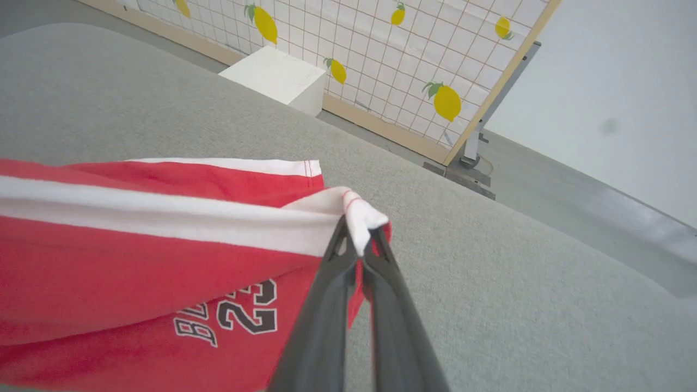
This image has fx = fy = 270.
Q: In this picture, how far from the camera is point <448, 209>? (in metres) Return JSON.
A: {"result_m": 0.310}
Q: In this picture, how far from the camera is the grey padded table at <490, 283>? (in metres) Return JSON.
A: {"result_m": 0.259}
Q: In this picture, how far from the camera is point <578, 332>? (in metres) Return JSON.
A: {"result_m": 0.249}
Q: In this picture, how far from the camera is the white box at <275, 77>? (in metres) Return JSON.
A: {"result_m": 0.759}
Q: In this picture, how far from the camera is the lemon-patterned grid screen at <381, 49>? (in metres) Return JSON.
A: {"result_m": 0.710}
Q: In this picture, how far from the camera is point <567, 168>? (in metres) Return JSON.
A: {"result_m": 0.897}
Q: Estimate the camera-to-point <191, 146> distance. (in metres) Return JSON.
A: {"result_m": 0.283}
